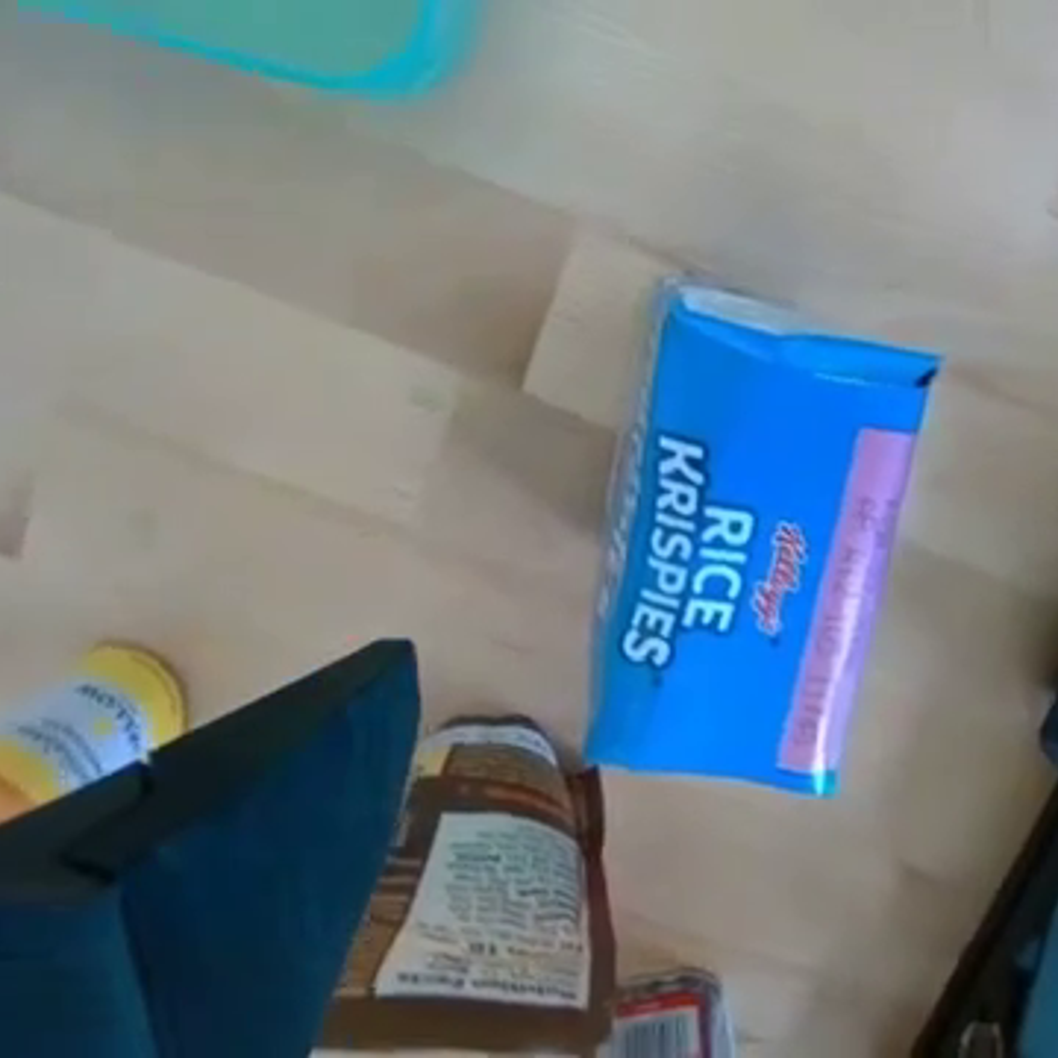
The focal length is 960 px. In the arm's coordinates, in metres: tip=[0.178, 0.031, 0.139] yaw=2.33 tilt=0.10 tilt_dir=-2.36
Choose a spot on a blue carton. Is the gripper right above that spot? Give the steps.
Blue carton: pixel (765, 454)
Going straight down, the gripper lands at: (745, 598)
Error right in the picture ≈ 0.002 m
Error up in the picture ≈ 0.021 m
Picture right, in the arm's axes = (cos(yaw), sin(yaw)) = (cos(2.33), sin(2.33)) = (-0.688, 0.725)
Picture up, in the arm's axes = (-sin(yaw), cos(yaw)) = (-0.725, -0.688)
Move = error right * picture right + error up * picture up = 0.002 * (-0.688, 0.725) + 0.021 * (-0.725, -0.688) = (-0.017, -0.013) m
New position = tip + move = (0.178, 0.031) + (-0.017, -0.013) = (0.161, 0.018) m
Length of the move = sqrt((-0.017)^2 + (-0.013)^2) = 0.021 m
Lined up (within 0.02 m)? 0.021 >= 0.02, so no
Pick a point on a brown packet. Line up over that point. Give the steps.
Brown packet: pixel (483, 956)
Going straight down, the gripper lands at: (745, 598)
Error right in the picture ≈ -0.049 m
Error up in the picture ≈ -0.088 m
Picture right, in the arm's axes = (cos(yaw), sin(yaw)) = (cos(2.33), sin(2.33)) = (-0.688, 0.725)
Picture up, in the arm's axes = (-sin(yaw), cos(yaw)) = (-0.725, -0.688)
Move = error right * picture right + error up * picture up = -0.049 * (-0.688, 0.725) + (-0.088) * (-0.725, -0.688) = (0.098, 0.025) m
New position = tip + move = (0.178, 0.031) + (0.098, 0.025) = (0.276, 0.056) m
Length of the move = sqrt(0.098^2 + 0.025^2) = 0.101 m
Lined up before the move (within 0.02 m)? 0.101 >= 0.02, so no
